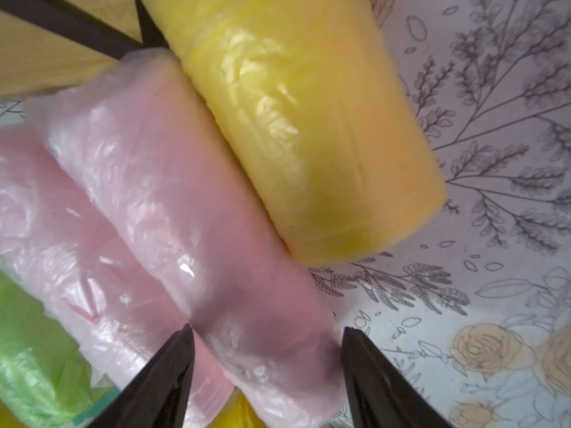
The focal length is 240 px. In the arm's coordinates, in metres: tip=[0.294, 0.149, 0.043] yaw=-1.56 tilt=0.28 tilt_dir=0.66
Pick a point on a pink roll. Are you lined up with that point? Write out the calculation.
Pink roll: at (54, 243)
Spot straight below the gripper: (266, 346)
Error right in the image ≈ -0.087 m
Error up in the image ≈ 0.037 m
Image right, in the arm's axes = (cos(yaw), sin(yaw)) = (cos(-1.56), sin(-1.56)) = (0.011, -1.000)
Image up, in the arm's axes = (-sin(yaw), cos(yaw)) = (1.000, 0.011)
Move = error right * image right + error up * image up = -0.087 * (0.011, -1.000) + 0.037 * (1.000, 0.011) = (0.036, 0.087) m
Goal = tip + move = (0.294, 0.149) + (0.036, 0.087) = (0.330, 0.236) m
Distance to move = sqrt(0.036^2 + 0.087^2) = 0.094 m
Lined up (within 0.02 m)? 0.094 >= 0.02, so no
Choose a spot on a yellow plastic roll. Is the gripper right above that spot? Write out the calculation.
Yellow plastic roll: at (290, 67)
Spot straight below the gripper: (266, 346)
Error right in the image ≈ 0.007 m
Error up in the image ≈ 0.091 m
Image right, in the arm's axes = (cos(yaw), sin(yaw)) = (cos(-1.56), sin(-1.56)) = (0.011, -1.000)
Image up, in the arm's axes = (-sin(yaw), cos(yaw)) = (1.000, 0.011)
Move = error right * image right + error up * image up = 0.007 * (0.011, -1.000) + 0.091 * (1.000, 0.011) = (0.091, -0.006) m
Goal = tip + move = (0.294, 0.149) + (0.091, -0.006) = (0.385, 0.143) m
Distance to move = sqrt(0.091^2 + (-0.006)^2) = 0.091 m
Lined up (within 0.02 m)? 0.091 >= 0.02, so no
